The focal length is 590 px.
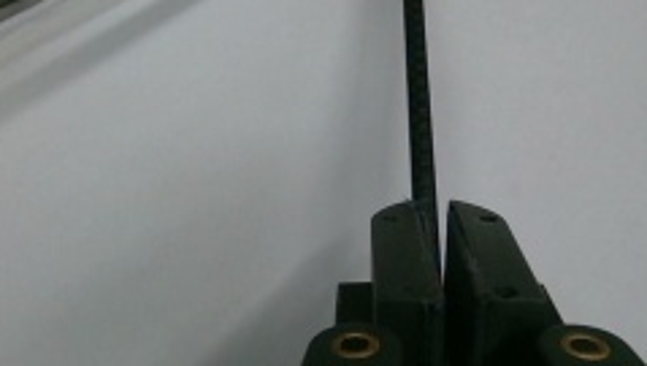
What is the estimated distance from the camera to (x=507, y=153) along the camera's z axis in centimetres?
16.4

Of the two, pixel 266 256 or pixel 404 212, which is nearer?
pixel 404 212

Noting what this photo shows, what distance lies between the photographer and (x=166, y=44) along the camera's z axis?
0.592 ft

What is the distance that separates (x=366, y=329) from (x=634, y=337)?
9.7cm

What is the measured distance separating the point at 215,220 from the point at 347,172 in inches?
1.45

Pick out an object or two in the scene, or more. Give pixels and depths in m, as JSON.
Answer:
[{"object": "thin black chopstick", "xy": [418, 63], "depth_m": 0.156}]

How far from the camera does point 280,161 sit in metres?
0.160

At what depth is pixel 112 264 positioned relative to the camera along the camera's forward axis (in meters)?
0.143

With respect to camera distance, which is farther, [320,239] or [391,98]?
[391,98]

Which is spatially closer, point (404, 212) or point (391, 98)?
point (404, 212)

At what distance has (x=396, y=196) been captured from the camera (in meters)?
0.156

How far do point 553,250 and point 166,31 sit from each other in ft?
0.422

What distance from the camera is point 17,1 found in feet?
0.596

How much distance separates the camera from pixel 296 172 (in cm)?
15.8

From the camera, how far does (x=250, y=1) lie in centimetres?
19.1

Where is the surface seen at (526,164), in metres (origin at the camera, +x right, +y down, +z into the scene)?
(0.058, -0.005, 0.162)

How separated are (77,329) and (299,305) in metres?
0.049

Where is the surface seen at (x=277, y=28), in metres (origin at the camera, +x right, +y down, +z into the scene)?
(-0.014, -0.047, 0.186)
